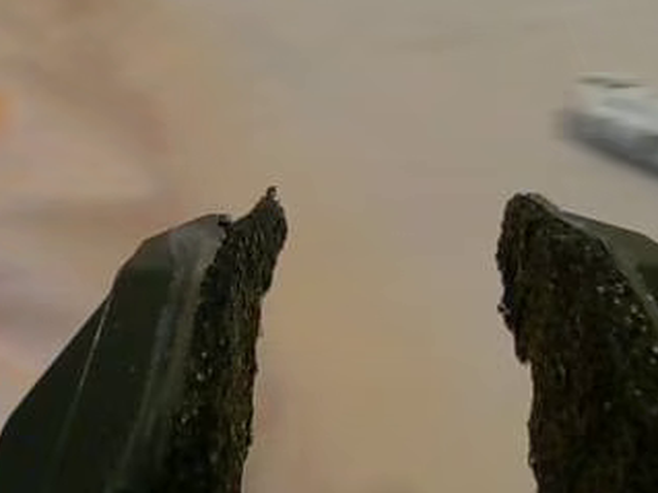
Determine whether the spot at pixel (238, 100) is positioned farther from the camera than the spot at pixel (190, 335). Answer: yes
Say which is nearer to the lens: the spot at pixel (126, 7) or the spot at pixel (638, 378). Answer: spot at pixel (638, 378)
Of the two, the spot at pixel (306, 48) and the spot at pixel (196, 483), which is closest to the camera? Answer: spot at pixel (196, 483)
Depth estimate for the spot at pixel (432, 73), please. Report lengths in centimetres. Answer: 33.4
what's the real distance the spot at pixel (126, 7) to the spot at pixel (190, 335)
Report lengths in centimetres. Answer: 37.3
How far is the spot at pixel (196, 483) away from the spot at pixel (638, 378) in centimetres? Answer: 3.7
